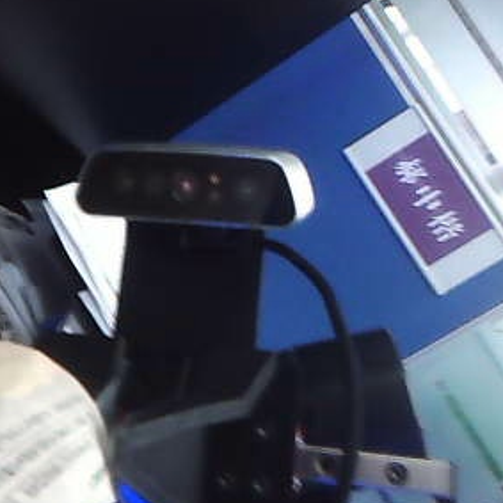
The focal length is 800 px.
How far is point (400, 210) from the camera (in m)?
0.841
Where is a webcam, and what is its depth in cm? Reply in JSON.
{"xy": [191, 183], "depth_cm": 26.3}
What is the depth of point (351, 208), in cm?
84.7
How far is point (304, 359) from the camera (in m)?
0.329
